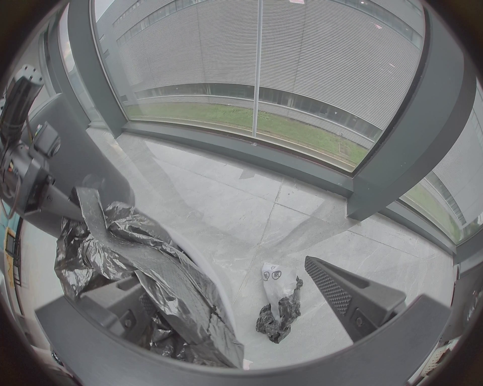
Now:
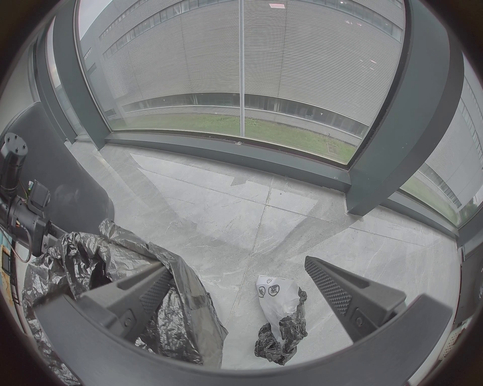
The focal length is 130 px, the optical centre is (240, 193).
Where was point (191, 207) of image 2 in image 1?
[208, 199]
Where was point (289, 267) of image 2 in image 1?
[291, 258]
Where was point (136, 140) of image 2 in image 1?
[155, 132]
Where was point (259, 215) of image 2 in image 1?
[268, 212]
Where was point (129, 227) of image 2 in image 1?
[150, 214]
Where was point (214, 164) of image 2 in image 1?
[231, 162]
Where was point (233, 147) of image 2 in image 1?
[248, 147]
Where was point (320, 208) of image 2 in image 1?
[322, 210]
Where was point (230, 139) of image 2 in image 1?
[247, 140]
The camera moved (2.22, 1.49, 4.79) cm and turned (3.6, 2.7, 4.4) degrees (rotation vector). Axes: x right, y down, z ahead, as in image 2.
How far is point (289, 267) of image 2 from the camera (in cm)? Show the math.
In image 1: (291, 258)
Lens distortion: too large to triangulate
Depth ≈ 26.4 cm
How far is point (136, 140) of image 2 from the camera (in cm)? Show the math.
In image 1: (155, 132)
Lens distortion: too large to triangulate
Depth ≈ 47.4 cm
